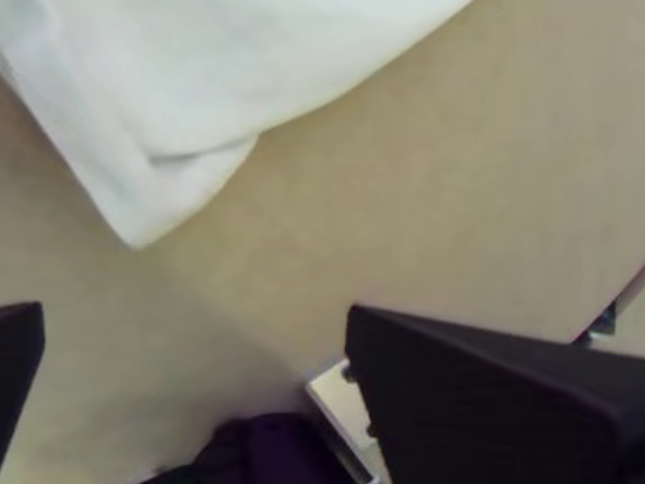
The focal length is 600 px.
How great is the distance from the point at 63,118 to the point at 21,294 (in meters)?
0.06

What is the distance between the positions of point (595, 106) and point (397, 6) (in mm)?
130

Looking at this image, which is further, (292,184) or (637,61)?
(637,61)

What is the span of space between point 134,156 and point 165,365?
76 millimetres

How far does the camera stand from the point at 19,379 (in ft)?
0.31

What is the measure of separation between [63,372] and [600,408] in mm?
164

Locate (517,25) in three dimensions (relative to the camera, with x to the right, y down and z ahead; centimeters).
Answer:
(7.8, -7.9, 21.0)

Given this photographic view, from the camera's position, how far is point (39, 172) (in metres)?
0.15

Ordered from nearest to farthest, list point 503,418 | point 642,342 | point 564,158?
1. point 503,418
2. point 564,158
3. point 642,342

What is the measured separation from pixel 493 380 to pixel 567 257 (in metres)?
0.23

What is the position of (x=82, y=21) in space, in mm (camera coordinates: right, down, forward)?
(-60, -56, 136)

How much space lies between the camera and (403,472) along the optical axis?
0.10 m

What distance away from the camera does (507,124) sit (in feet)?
0.74

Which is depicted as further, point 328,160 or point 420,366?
point 328,160

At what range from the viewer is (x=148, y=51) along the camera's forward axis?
5.79 inches

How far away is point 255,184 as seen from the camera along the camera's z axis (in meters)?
0.18

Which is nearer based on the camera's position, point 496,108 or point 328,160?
point 328,160

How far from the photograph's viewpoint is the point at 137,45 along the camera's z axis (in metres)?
0.14

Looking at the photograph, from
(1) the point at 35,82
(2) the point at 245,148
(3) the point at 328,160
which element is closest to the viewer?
(1) the point at 35,82

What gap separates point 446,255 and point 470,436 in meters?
0.16

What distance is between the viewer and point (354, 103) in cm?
18.7

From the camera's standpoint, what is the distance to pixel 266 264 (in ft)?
0.64

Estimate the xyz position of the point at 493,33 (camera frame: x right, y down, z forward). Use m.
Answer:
(0.066, -0.074, 0.206)
